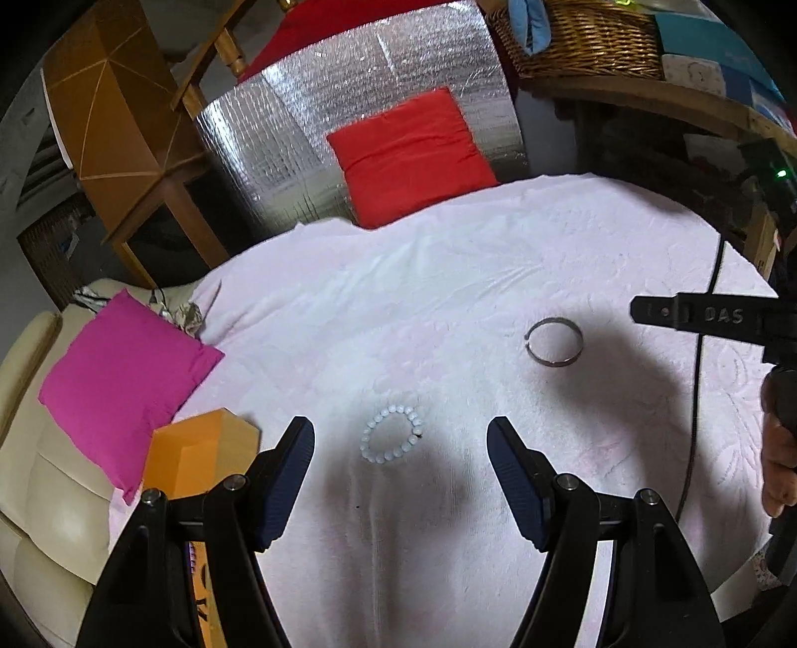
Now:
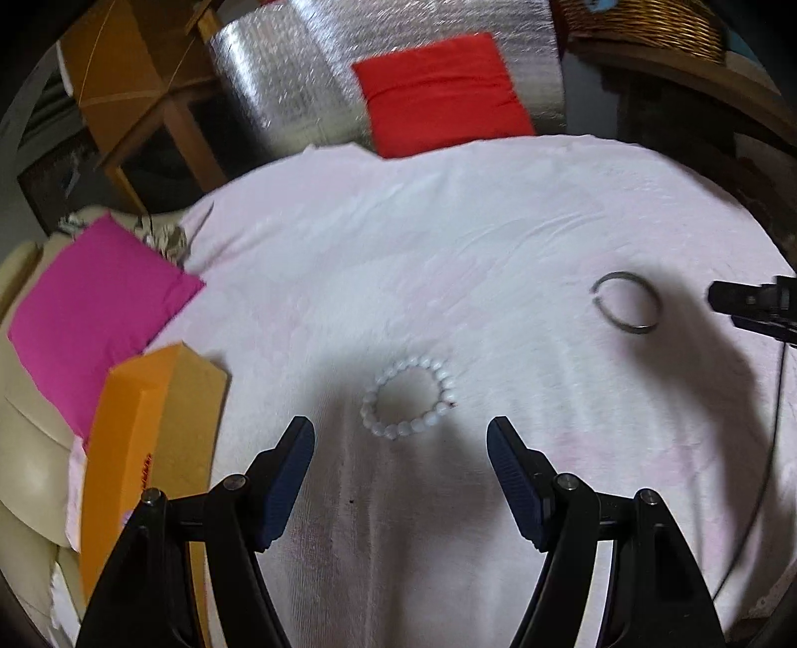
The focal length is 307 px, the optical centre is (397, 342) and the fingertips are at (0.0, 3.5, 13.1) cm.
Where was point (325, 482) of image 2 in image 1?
[340, 498]
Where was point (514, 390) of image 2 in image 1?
[463, 421]
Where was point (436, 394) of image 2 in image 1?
[409, 430]
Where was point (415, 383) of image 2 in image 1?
[395, 423]
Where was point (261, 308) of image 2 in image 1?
[278, 376]
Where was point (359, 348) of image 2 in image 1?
[356, 402]
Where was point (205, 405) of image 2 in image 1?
[246, 454]
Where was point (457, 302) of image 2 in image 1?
[424, 361]
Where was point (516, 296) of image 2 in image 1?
[466, 351]
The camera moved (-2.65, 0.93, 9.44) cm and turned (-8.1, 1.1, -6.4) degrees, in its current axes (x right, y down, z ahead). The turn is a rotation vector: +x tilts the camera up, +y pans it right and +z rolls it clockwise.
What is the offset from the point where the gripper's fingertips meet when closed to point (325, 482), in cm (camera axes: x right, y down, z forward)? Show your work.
Same point in image 1: (340, 498)
Lens distortion: too large to triangulate
Estimated depth ≈ 18.5 cm
Right of the camera ≈ -4.8 cm
Down from the camera ≈ 9.3 cm
Offset = (right, down, depth) - fingertips = (-4.8, 9.3, 18.5) - (0.0, 3.5, 13.1) = (-4.8, 5.8, 5.4) cm
Between the fingers? no
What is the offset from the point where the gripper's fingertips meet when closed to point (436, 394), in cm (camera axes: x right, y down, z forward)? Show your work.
Same point in image 1: (409, 430)
Lens distortion: small
Corrected for the turn = (409, 430) rotated by (8.1, -1.1, 6.4) degrees = (396, 385)
Parallax in x = 396 - 436 = -40 px
Pixels from centre = 396 - 397 = -1 px
Depth = (focal length · move right - pixels from centre · move ahead) / parallax = (307 · (-2.65) - (-1) · 9.44) / (-40) = (-813.55 - (-9.44)) / (-40) = -804.11 / (-40) = 20.1 cm
Right of the camera = (x - centre x) · depth / focal length = (436 - 397) · 20.1 / 307 = 2.6 cm
Down from the camera = (y - centre y) · depth / focal length = (394 - 342) · 20.1 / 307 = 3.4 cm
Offset = (right, down, depth) - fingertips = (2.6, 3.4, 20.1) - (0.0, 3.5, 13.1) = (2.6, -0.1, 7.0) cm
Between the fingers? no
